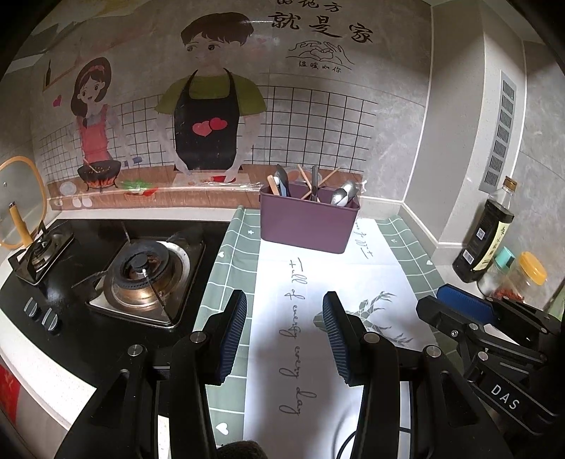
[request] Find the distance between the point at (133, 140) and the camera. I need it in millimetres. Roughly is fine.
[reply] 431
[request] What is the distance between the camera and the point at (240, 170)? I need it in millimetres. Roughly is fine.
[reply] 504
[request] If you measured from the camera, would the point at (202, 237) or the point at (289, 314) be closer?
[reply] point at (289, 314)
